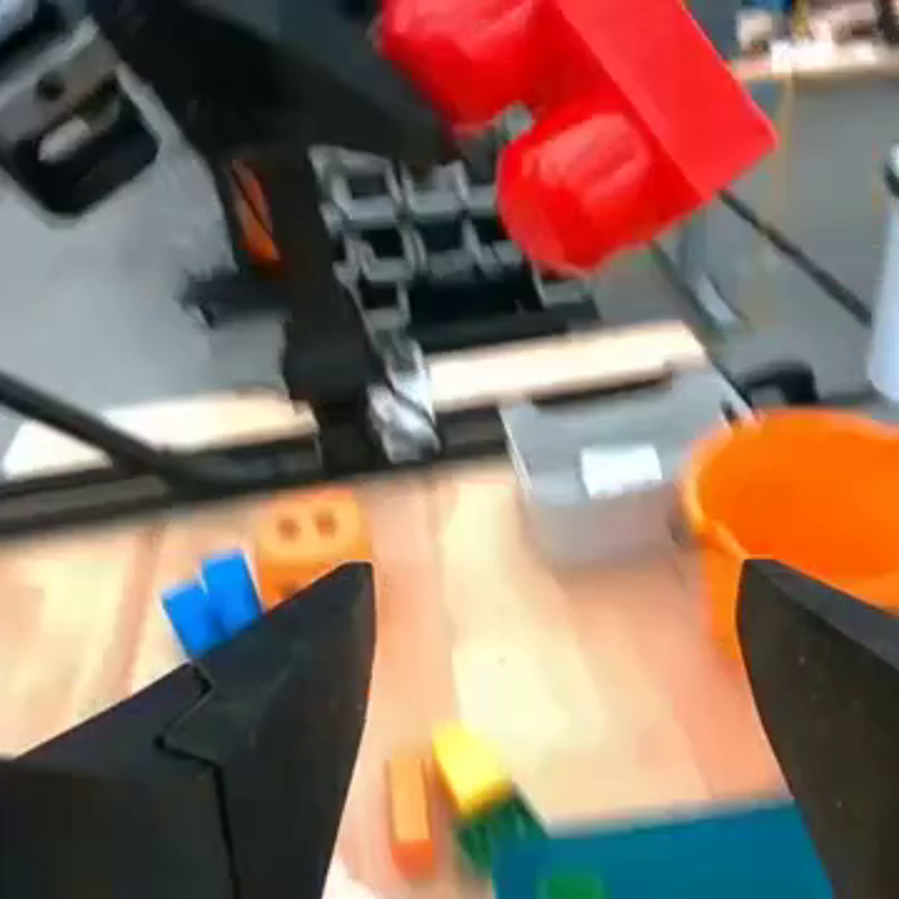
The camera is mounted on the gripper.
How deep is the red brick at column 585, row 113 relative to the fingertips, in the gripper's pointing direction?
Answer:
1.9 in
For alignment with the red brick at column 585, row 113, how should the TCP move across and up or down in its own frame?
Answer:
right by 0.3 in / up by 2.4 in
